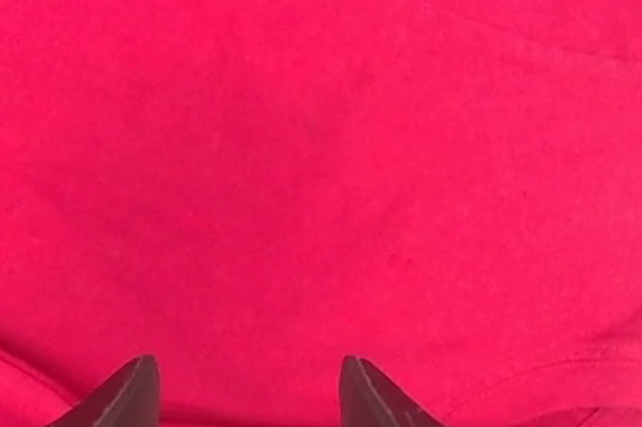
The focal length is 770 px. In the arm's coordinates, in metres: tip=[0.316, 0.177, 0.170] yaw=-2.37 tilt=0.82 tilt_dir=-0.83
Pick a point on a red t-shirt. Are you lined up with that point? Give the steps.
Red t-shirt: at (14, 98)
Spot straight below the gripper: (233, 301)
Offset right in the picture ~ -0.087 m
Offset up in the picture ~ 0.082 m
Picture right, in the arm's axes = (cos(yaw), sin(yaw)) = (cos(-2.37), sin(-2.37)) = (-0.717, -0.697)
Picture up, in the arm's axes = (-sin(yaw), cos(yaw)) = (0.697, -0.717)
Move = offset right * picture right + offset up * picture up = -0.087 * (-0.717, -0.697) + 0.082 * (0.697, -0.717) = (0.120, 0.002) m
Target = tip + move = (0.316, 0.177) + (0.120, 0.002) = (0.436, 0.179) m
Length of the move = sqrt(0.120**2 + 0.002**2) = 0.120 m
Lined up (within 0.02 m)? 0.120 >= 0.02, so no
